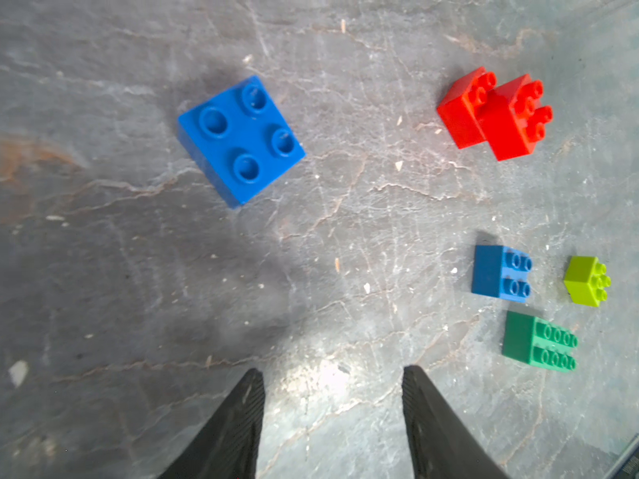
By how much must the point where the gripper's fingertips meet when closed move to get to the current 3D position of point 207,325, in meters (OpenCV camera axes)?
(-0.047, -0.018, 0.008)

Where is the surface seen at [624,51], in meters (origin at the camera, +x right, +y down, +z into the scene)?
(0.429, -0.248, 0.352)

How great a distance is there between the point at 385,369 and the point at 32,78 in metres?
0.176

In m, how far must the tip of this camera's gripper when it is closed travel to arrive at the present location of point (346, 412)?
0.050

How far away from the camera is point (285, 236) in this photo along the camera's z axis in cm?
11.9

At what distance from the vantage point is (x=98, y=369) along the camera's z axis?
0.090 m

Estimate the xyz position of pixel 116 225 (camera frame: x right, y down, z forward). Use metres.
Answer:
(-0.068, -0.005, 0.092)

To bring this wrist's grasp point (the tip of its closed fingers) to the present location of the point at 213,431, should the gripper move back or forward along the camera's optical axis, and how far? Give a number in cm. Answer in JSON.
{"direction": "back", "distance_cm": 2.8}

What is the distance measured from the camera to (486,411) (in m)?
0.188

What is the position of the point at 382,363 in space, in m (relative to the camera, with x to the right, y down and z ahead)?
(0.035, 0.063, 0.144)

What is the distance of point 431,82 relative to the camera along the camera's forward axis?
0.165 meters

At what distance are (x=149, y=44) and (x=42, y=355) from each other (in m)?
0.101

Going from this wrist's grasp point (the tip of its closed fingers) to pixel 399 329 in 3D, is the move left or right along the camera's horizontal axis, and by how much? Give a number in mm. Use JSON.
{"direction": "right", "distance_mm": 41}

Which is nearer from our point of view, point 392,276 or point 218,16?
point 218,16

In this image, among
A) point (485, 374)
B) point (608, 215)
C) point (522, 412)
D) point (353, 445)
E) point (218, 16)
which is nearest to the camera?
point (218, 16)

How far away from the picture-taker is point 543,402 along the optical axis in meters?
0.227

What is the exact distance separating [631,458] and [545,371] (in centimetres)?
25.9

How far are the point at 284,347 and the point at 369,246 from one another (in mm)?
62

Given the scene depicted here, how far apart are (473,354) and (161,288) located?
0.630ft

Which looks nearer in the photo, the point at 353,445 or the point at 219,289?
the point at 219,289

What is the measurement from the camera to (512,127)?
0.475ft

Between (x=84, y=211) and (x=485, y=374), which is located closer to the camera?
(x=84, y=211)

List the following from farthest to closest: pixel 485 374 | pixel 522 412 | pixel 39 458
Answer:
pixel 522 412 → pixel 485 374 → pixel 39 458

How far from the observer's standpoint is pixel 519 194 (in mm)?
213

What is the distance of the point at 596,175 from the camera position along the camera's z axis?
294mm

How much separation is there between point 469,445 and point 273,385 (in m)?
0.078

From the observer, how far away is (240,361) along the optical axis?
0.110m
